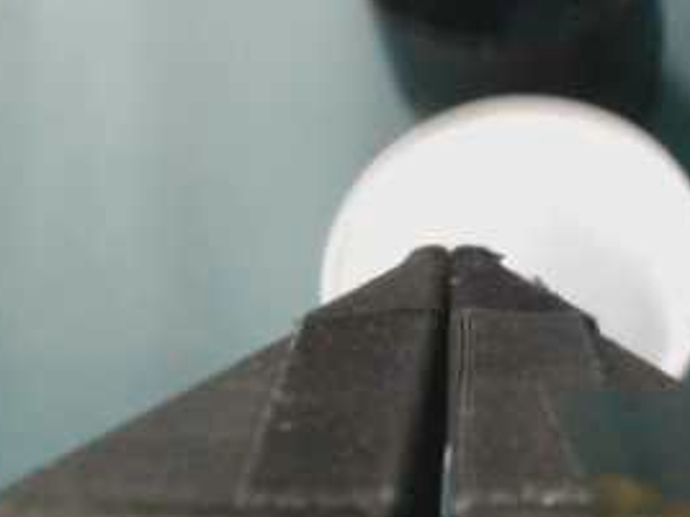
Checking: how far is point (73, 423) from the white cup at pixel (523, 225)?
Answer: approx 126 mm
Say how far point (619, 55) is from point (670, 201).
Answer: ~69 mm
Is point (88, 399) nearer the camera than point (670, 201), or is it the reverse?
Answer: Pretty sure it's point (670, 201).
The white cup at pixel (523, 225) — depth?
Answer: That's 359 mm.
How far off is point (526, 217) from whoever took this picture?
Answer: 357 mm or so.
